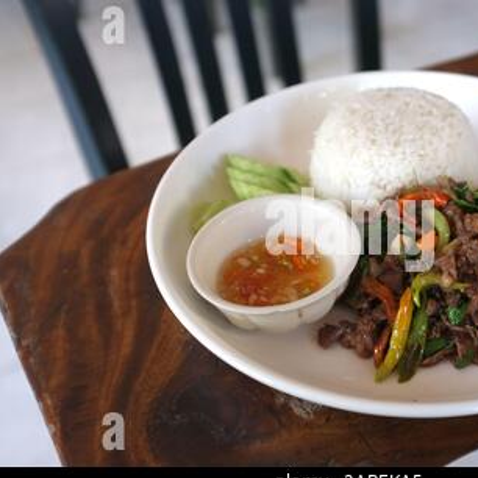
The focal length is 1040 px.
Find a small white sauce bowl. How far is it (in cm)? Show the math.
Pixel: (272, 225)
Endpoints: (186, 271), (360, 239)
Span in pixels = √((360 − 186)² + (271 − 239)²) = 177 px
Physical span ≈ 8.8 cm
Distance = focal length × physical span ÷ span in pixels = 1040 × 8.8 ÷ 177 = 51.7 cm
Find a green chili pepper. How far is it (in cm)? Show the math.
Pixel: (397, 336)
Endpoints: (381, 380), (410, 289)
Span in pixels = √((410 − 381)² + (380 − 289)²) = 96 px
Physical span ≈ 4.4 cm
Distance = focal length × physical span ÷ span in pixels = 1040 × 4.4 ÷ 96 = 47.7 cm
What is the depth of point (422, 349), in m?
0.485
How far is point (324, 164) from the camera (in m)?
0.574
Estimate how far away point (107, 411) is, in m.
0.459
